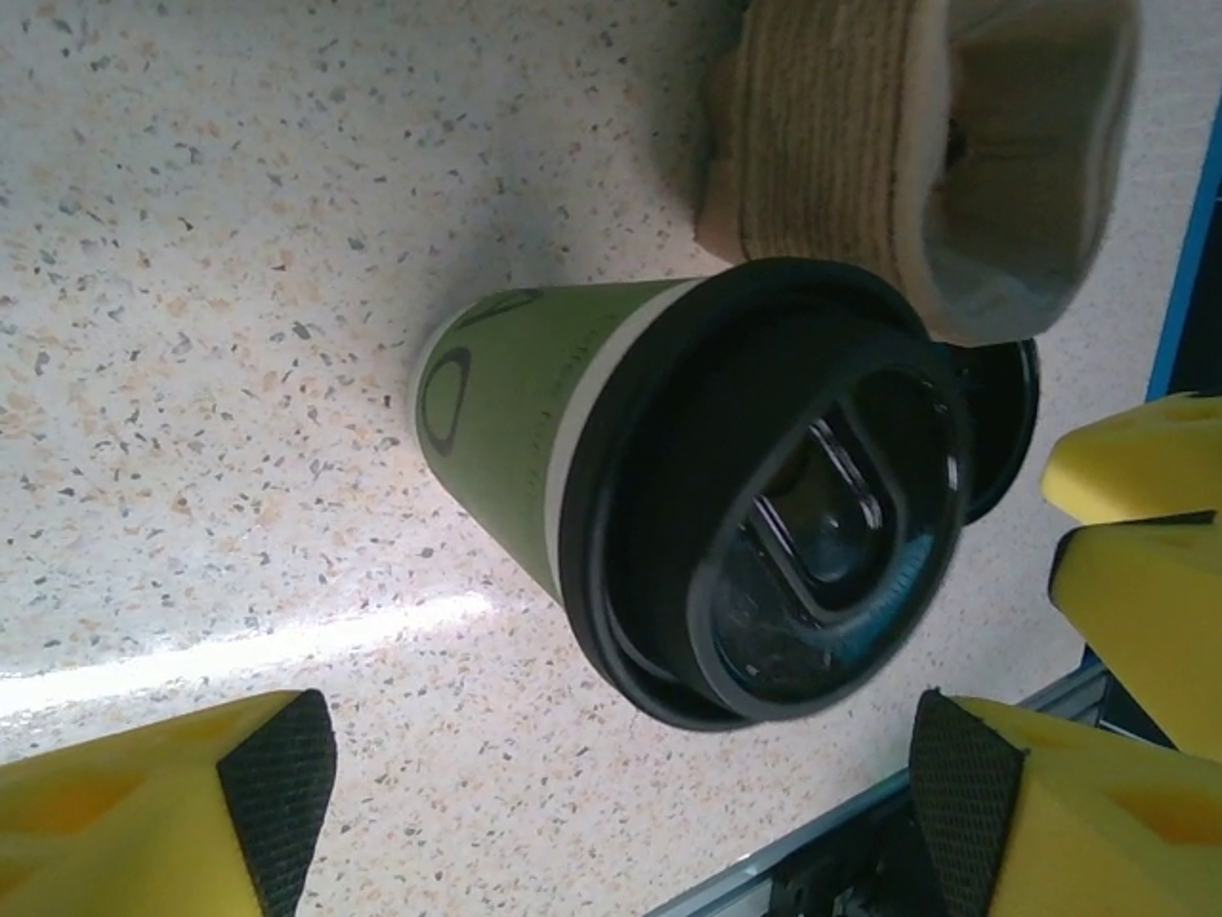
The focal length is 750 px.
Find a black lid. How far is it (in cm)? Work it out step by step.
Pixel: (749, 602)
Opposite edges: (657, 715), (875, 279)
Apparent span = √((875 - 657)² + (715 - 279)²) = 487 px
Actual span ≈ 8.4 cm
Depth = focal length × actual span / apparent span = 750 × 8.4 / 487 = 12.9 cm
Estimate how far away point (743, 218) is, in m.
0.206
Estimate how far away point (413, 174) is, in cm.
19.6
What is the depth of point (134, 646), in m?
0.182
